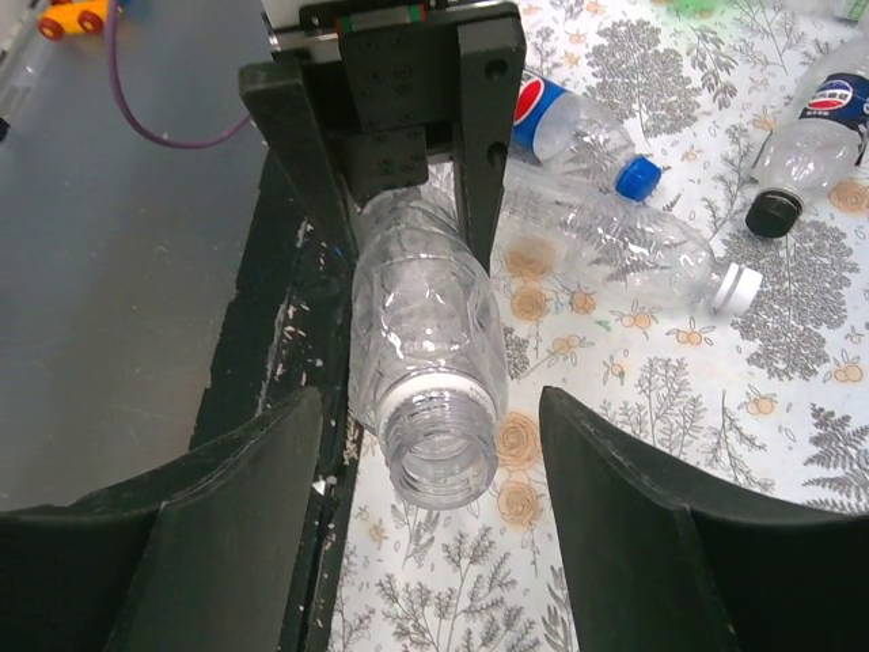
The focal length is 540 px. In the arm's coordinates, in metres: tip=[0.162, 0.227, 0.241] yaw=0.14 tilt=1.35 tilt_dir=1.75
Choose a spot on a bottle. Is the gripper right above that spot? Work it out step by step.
Bottle: pixel (572, 132)
Where the gripper would land: (430, 400)
Gap right in the picture: about 0.076 m
Gap up in the picture: about 0.276 m
Picture right, in the arm's axes = (cos(yaw), sin(yaw)) = (cos(0.14), sin(0.14)) = (0.990, 0.140)
Picture up, in the arm's axes = (-sin(yaw), cos(yaw)) = (-0.140, 0.990)
Move = gap right * picture right + gap up * picture up = 0.076 * (0.990, 0.140) + 0.276 * (-0.140, 0.990) = (0.037, 0.284) m
New position = tip + move = (0.162, 0.227) + (0.037, 0.284) = (0.199, 0.511) m
Length of the move = sqrt(0.037^2 + 0.284^2) = 0.286 m
Lined up (within 0.02 m)? 0.286 >= 0.02, so no
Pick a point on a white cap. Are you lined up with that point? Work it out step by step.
White cap: pixel (740, 284)
Where the gripper would land: (430, 400)
Gap right in the picture: about 0.164 m
Gap up in the picture: about 0.128 m
Picture right, in the arm's axes = (cos(yaw), sin(yaw)) = (cos(0.14), sin(0.14)) = (0.990, 0.140)
Picture up, in the arm's axes = (-sin(yaw), cos(yaw)) = (-0.140, 0.990)
Move = gap right * picture right + gap up * picture up = 0.164 * (0.990, 0.140) + 0.128 * (-0.140, 0.990) = (0.144, 0.150) m
New position = tip + move = (0.162, 0.227) + (0.144, 0.150) = (0.306, 0.377) m
Length of the move = sqrt(0.144^2 + 0.150^2) = 0.208 m
Lined up (within 0.02 m)? 0.208 >= 0.02, so no
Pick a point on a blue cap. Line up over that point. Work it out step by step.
Blue cap: pixel (638, 179)
Where the gripper would land: (430, 400)
Gap right in the picture: about 0.117 m
Gap up in the picture: about 0.223 m
Picture right, in the arm's axes = (cos(yaw), sin(yaw)) = (cos(0.14), sin(0.14)) = (0.990, 0.140)
Picture up, in the arm's axes = (-sin(yaw), cos(yaw)) = (-0.140, 0.990)
Move = gap right * picture right + gap up * picture up = 0.117 * (0.990, 0.140) + 0.223 * (-0.140, 0.990) = (0.085, 0.237) m
New position = tip + move = (0.162, 0.227) + (0.085, 0.237) = (0.247, 0.464) m
Length of the move = sqrt(0.085^2 + 0.237^2) = 0.252 m
Lined up before moving (within 0.02 m)? 0.252 >= 0.02, so no
